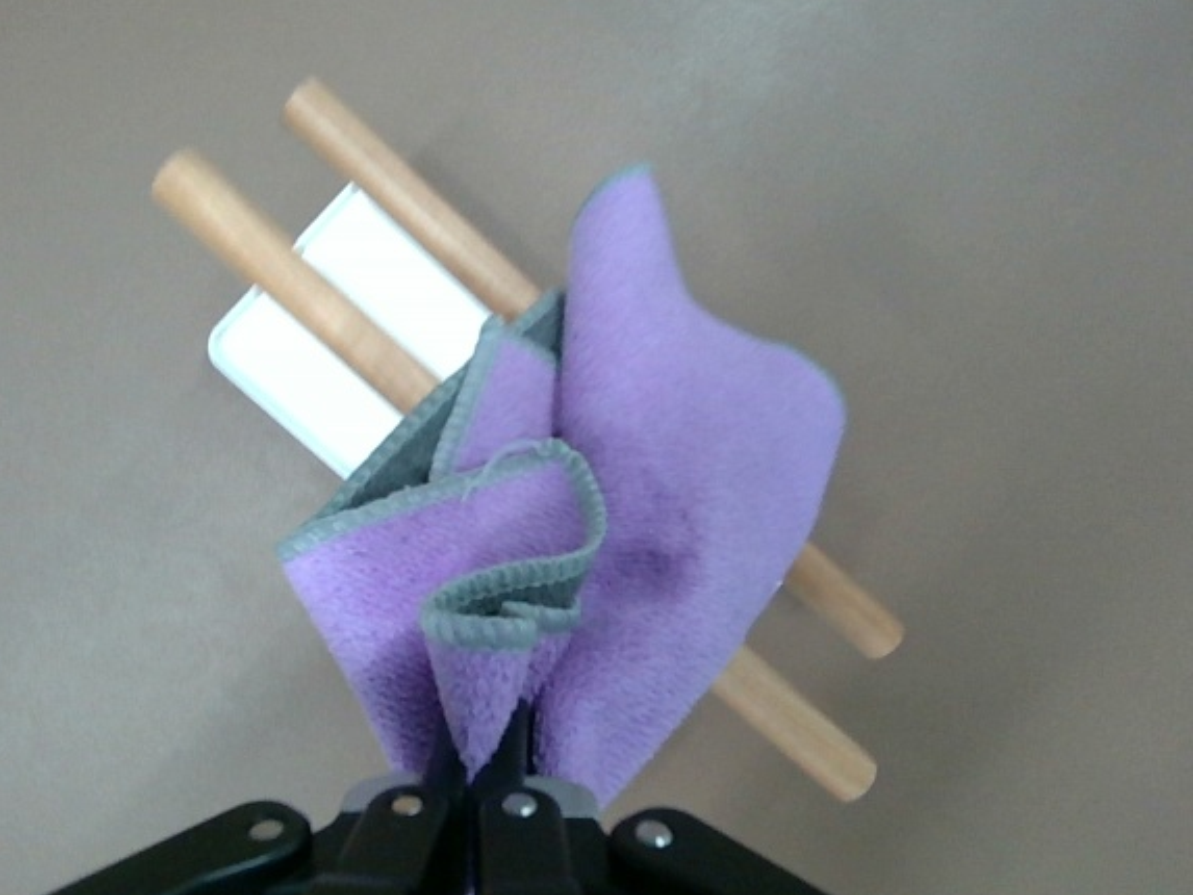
Prompt: How wide is the towel located at (571, 533), so I know how far to open the claw? I need it in millimetres.
Response: Somewhere near 89 mm.

